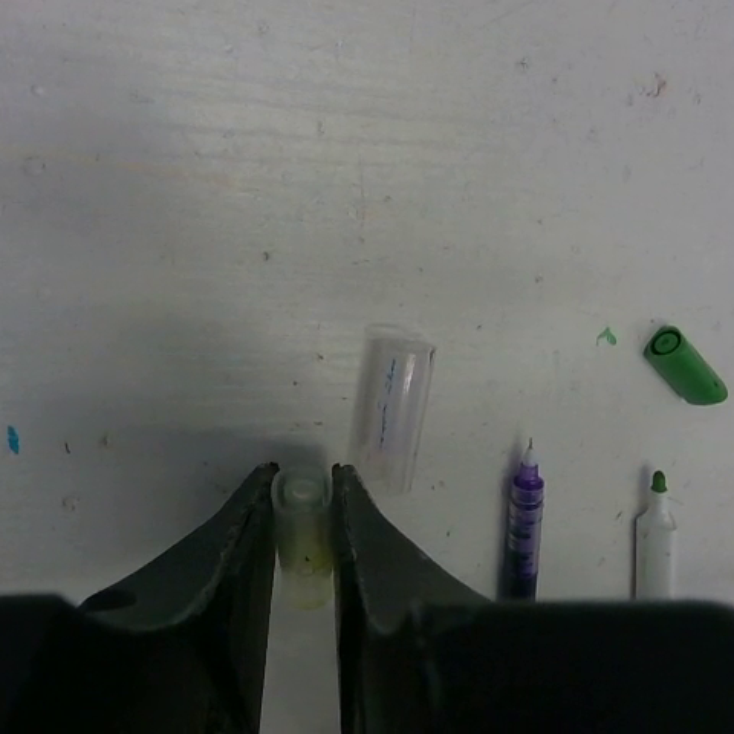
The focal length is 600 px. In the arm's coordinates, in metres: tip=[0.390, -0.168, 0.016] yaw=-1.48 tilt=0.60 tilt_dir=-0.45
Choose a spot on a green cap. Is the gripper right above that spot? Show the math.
Green cap: pixel (670, 352)
Spot straight below the gripper: (307, 461)
Offset right in the image: about 0.113 m
Offset up in the image: about 0.020 m
Image right, in the arm's axes = (cos(yaw), sin(yaw)) = (cos(-1.48), sin(-1.48)) = (0.091, -0.996)
Image up, in the arm's axes = (-sin(yaw), cos(yaw)) = (0.996, 0.091)
Move = offset right * image right + offset up * image up = 0.113 * (0.091, -0.996) + 0.020 * (0.996, 0.091) = (0.030, -0.111) m
New position = tip + move = (0.390, -0.168) + (0.030, -0.111) = (0.420, -0.279) m
Length of the move = sqrt(0.030^2 + (-0.111)^2) = 0.115 m
Lined up (within 0.02 m)? 0.115 >= 0.02, so no
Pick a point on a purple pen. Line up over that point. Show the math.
Purple pen: pixel (522, 565)
Spot straight below the gripper: (307, 461)
Offset right in the image: about 0.068 m
Offset up in the image: about -0.045 m
Image right, in the arm's axes = (cos(yaw), sin(yaw)) = (cos(-1.48), sin(-1.48)) = (0.091, -0.996)
Image up, in the arm's axes = (-sin(yaw), cos(yaw)) = (0.996, 0.091)
Move = offset right * image right + offset up * image up = 0.068 * (0.091, -0.996) + (-0.045) * (0.996, 0.091) = (-0.039, -0.072) m
New position = tip + move = (0.390, -0.168) + (-0.039, -0.072) = (0.351, -0.240) m
Length of the move = sqrt((-0.039)^2 + (-0.072)^2) = 0.082 m
Lined up before moving (within 0.02 m)? 0.082 >= 0.02, so no
